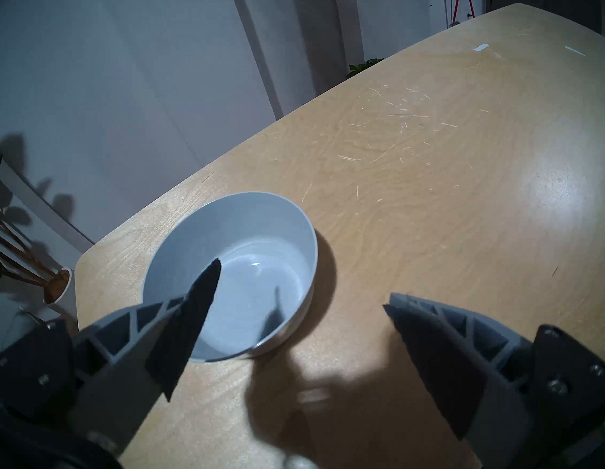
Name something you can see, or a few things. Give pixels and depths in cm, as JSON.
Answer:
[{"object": "bench", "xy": [442, 186], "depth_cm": 21.5}, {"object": "bowl", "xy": [236, 275], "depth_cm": 21.1}, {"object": "table", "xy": [555, 193], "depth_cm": 18.2}]

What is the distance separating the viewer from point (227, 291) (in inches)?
8.03

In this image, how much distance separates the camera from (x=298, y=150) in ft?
0.961

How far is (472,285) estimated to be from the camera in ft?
0.534

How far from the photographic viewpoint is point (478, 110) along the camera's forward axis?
263 mm

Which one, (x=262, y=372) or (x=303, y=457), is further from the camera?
(x=262, y=372)

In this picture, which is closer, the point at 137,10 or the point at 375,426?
the point at 375,426

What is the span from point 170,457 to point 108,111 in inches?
58.38

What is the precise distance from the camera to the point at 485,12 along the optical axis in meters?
2.458

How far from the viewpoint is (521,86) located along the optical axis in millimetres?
274

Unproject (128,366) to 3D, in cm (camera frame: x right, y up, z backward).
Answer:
(-4.6, -3.6, -6.3)

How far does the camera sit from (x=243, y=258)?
218 millimetres

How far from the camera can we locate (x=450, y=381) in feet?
0.228

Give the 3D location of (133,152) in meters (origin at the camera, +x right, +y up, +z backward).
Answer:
(-0.901, 0.431, -1.284)

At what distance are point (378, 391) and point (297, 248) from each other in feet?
0.353

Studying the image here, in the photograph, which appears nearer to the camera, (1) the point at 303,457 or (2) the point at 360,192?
(1) the point at 303,457

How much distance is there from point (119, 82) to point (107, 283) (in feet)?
4.304

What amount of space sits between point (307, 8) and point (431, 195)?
71.03 inches
